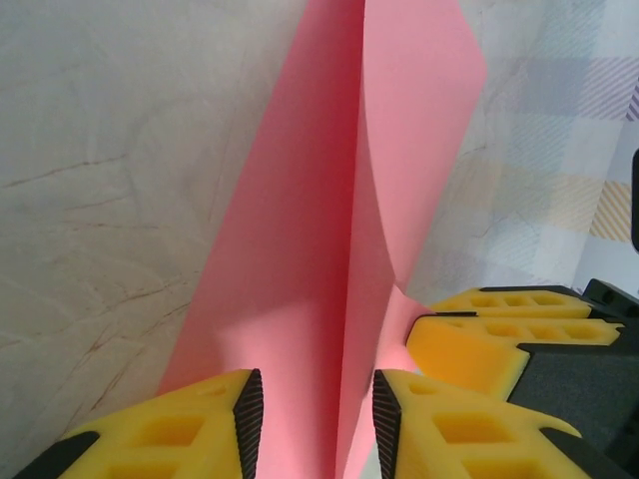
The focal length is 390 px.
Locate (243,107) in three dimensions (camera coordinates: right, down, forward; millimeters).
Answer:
(-14, -27, 79)

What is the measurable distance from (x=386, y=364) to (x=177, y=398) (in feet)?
0.32

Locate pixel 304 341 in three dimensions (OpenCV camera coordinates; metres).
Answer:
(-0.003, 0.030, 0.117)

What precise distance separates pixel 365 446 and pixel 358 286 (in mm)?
89

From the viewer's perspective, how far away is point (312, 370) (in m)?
0.12

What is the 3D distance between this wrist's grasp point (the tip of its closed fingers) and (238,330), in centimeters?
2.4

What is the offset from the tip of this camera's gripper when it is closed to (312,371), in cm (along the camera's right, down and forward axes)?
(-0.1, 0.7, 3.2)

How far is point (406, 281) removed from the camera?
0.16 metres

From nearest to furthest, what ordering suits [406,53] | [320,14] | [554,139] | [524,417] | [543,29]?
[524,417] → [320,14] → [406,53] → [543,29] → [554,139]

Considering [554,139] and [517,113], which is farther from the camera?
[554,139]

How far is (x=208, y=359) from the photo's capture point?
9.1cm

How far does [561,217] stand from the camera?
14.67 inches

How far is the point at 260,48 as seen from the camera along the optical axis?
0.08 metres

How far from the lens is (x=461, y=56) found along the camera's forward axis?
0.462 ft

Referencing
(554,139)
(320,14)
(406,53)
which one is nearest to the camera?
(320,14)

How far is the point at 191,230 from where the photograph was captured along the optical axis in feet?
0.26

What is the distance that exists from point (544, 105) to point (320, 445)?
0.738ft

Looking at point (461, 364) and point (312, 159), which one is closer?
point (312, 159)

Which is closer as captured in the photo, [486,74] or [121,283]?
[121,283]

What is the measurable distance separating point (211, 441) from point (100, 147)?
5.0cm

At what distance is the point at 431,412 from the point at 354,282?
0.202 ft

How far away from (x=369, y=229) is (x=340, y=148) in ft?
0.10

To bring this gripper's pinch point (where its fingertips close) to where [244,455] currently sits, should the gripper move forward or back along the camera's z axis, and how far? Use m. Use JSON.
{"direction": "back", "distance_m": 0.019}

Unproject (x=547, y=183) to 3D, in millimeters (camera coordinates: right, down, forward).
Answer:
(174, -43, 290)

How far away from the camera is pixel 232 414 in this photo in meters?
0.07

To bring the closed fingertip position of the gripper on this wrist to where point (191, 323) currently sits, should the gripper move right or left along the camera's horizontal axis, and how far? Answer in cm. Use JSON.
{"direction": "left", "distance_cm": 2.7}

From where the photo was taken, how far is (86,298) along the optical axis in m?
0.07
